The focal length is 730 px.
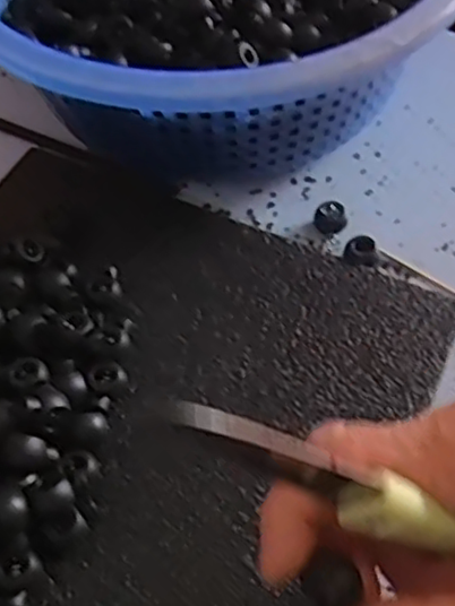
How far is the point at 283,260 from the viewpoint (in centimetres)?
35.5

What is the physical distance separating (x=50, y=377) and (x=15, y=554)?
0.069 meters

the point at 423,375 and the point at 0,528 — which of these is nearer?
the point at 0,528

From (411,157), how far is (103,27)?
0.590ft

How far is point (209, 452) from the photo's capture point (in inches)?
11.97

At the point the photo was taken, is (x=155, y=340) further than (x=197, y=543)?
Yes

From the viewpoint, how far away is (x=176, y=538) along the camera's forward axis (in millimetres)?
285

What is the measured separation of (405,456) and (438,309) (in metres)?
0.147

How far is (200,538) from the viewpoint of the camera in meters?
0.285

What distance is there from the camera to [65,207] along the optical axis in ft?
1.205

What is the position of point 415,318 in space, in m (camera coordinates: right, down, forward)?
(0.087, 0.007, 0.332)

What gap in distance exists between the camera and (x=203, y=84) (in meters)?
0.289

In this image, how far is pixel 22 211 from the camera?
0.365 meters

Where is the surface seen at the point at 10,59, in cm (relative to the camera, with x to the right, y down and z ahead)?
(-9.1, -10.3, 30.6)

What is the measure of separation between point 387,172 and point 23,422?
9.19 inches

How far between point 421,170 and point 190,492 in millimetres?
219

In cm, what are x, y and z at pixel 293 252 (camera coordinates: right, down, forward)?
(3.3, -2.5, 35.7)

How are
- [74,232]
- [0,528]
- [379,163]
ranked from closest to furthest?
[0,528]
[74,232]
[379,163]

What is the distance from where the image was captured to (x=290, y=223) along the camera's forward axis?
0.380 meters

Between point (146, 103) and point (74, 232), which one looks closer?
point (146, 103)

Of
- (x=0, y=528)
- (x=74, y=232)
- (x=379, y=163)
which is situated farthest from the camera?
(x=379, y=163)

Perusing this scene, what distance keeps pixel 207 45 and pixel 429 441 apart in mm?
226

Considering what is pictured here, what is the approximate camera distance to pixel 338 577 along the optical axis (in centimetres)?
21.0
